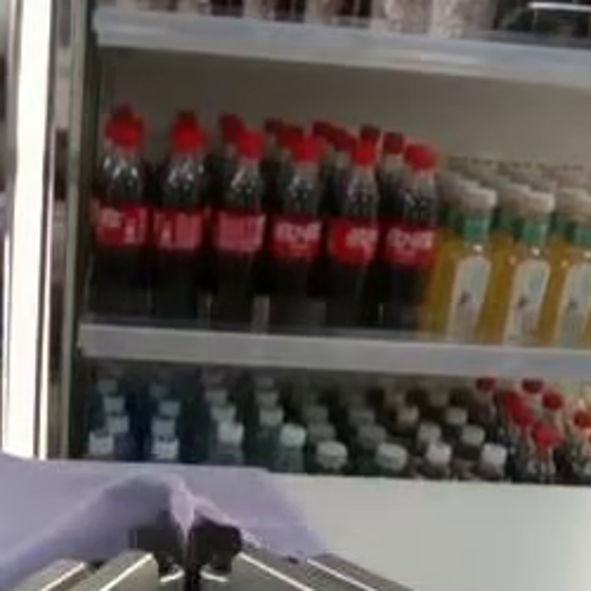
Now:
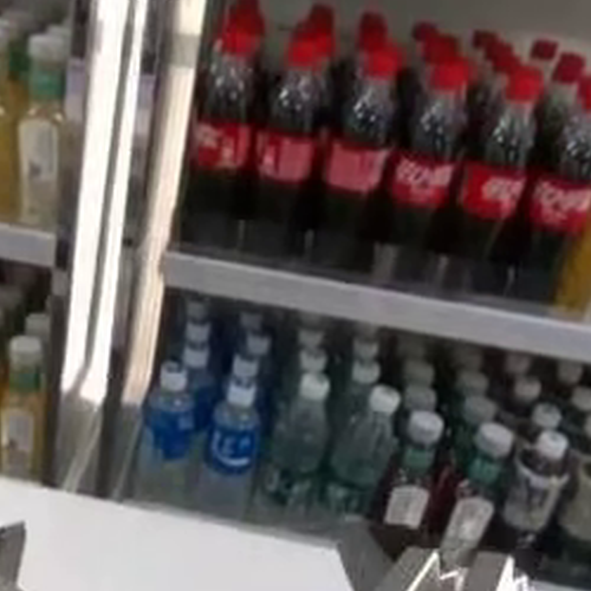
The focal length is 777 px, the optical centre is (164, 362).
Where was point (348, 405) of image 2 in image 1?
[261, 447]
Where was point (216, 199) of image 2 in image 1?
[121, 276]
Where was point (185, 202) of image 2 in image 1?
[93, 280]
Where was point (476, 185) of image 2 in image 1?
[340, 236]
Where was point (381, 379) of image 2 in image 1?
[286, 419]
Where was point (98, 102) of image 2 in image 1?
[18, 191]
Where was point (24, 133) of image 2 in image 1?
out of view
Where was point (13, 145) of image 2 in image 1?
out of view
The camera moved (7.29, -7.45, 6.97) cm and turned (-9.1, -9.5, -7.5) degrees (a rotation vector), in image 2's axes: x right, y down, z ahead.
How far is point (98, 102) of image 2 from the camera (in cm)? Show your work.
In image 1: (18, 191)
Lens distortion: small
Without the rotation = (18, 191) rotated by (9.1, 9.5, 7.5) degrees = (177, 49)
Shift in x = 177 − 98 = 79 px
Pixels from centre = 177 − 164 = 13 px
Depth = (focal length × move right − pixels from centre × move ahead) / shift = (777 × 7.29 − 13 × 6.97) / 79 = (5664.33 − 90.61) / 79 = 5573.72 / 79 = 70.6 cm
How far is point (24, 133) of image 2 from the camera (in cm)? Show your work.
In image 1: out of view, so can't triangulate
Depth ≈ 83.0 cm
